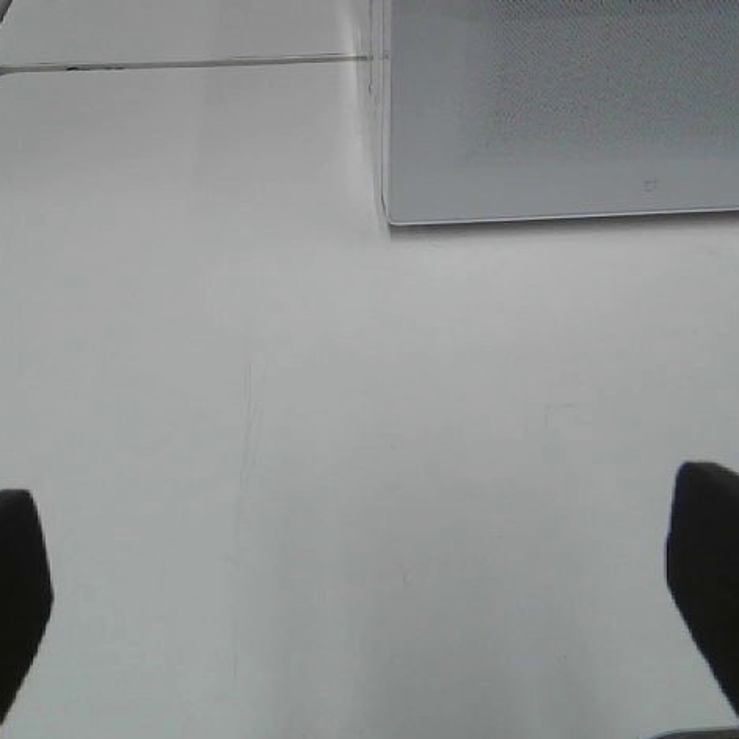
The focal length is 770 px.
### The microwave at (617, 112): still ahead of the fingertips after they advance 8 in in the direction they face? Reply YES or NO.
YES.

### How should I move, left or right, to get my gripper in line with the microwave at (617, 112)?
Right, that's it.

